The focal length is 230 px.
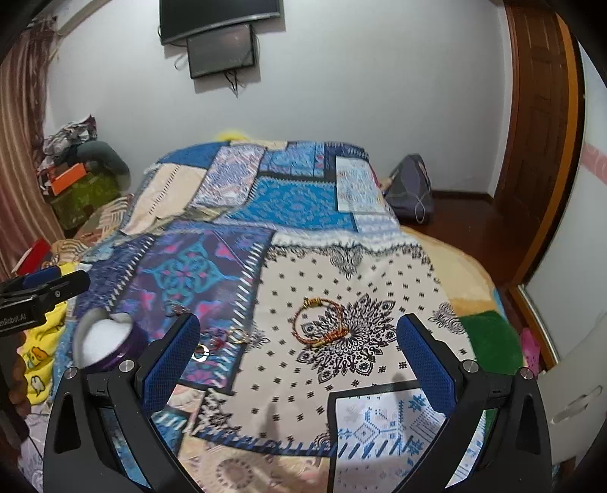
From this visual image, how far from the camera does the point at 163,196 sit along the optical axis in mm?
587

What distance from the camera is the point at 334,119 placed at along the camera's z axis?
1.25 metres

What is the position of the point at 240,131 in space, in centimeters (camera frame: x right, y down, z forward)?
(-34.4, -74.2, 129.7)

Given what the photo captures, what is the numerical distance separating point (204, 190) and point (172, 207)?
10.7 cm

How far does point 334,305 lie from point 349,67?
1.40 m

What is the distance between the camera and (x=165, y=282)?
0.931 ft

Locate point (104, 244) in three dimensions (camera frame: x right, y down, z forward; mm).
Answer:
(-444, -15, 412)

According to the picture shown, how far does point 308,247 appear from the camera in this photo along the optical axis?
0.32 m

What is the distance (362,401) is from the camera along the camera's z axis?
144mm

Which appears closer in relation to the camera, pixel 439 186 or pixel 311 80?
pixel 311 80

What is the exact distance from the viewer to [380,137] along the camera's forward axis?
1317mm

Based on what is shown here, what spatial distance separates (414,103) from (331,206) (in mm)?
1230

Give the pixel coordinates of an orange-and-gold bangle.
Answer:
[321,321]

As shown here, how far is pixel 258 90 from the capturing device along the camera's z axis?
1132mm

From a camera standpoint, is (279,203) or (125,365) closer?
(125,365)

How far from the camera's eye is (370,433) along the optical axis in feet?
0.40

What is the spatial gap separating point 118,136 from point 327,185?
1639mm

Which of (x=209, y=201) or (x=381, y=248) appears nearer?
(x=381, y=248)
